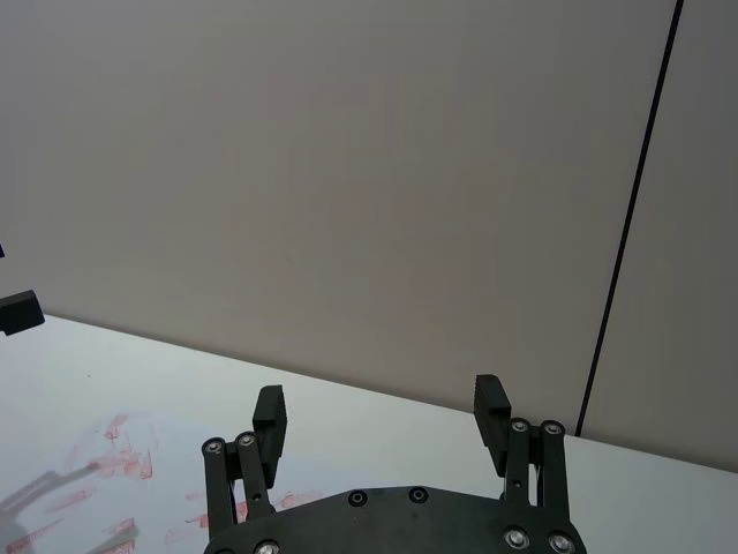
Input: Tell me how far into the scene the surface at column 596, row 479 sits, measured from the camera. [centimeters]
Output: 36.5 centimeters, roughly.
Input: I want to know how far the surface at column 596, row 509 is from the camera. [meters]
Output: It's about 0.341 meters away.
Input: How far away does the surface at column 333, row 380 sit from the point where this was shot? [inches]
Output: Estimated at 19.7 inches.
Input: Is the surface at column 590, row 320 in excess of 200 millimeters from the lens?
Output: Yes
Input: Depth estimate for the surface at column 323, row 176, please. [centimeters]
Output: Roughly 42.5 centimeters from the viewpoint.
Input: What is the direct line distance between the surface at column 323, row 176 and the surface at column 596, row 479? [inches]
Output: Roughly 13.8 inches.
